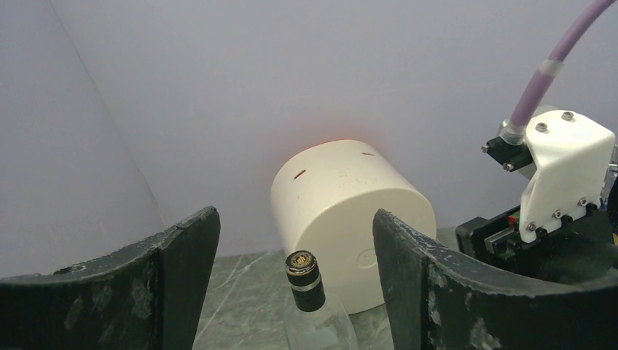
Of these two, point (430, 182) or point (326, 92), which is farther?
point (430, 182)

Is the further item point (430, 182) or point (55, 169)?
point (430, 182)

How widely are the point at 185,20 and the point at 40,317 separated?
1.788 ft

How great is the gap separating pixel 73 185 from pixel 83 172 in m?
0.031

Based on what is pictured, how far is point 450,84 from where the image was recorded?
0.535 m

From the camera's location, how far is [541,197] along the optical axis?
0.614 ft

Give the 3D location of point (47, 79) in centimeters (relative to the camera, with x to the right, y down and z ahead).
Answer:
(-38.4, -14.4, 45.8)

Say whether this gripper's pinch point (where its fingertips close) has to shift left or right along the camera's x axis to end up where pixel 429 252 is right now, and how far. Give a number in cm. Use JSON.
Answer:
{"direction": "right", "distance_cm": 4.2}

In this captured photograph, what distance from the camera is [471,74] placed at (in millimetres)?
525

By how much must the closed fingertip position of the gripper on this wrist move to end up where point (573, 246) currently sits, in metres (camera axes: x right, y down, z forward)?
(0.170, 0.025, 0.042)

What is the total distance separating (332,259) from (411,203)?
0.438 feet

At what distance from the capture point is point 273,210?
0.540 m

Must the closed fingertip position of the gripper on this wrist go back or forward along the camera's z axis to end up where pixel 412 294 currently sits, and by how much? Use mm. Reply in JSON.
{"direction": "back", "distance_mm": 55}

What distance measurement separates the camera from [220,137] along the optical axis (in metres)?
0.594

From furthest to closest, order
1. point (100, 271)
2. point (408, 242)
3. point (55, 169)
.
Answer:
1. point (55, 169)
2. point (408, 242)
3. point (100, 271)

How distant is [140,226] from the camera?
1.990ft

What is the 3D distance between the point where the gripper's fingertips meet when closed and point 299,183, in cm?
32.6

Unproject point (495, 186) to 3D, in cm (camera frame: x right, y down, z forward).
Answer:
(37.6, 1.9, 62.6)

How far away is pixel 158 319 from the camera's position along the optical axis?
0.088m

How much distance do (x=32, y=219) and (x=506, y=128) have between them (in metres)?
0.521

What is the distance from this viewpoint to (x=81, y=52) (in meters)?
0.526

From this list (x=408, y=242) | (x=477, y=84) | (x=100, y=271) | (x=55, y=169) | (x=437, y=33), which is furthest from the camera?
(x=477, y=84)

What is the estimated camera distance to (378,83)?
1.765ft

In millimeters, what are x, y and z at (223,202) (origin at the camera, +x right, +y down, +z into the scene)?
(-178, 53, 662)

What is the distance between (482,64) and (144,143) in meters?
0.623

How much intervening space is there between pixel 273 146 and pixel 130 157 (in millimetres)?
285

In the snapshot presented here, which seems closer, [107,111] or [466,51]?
[466,51]
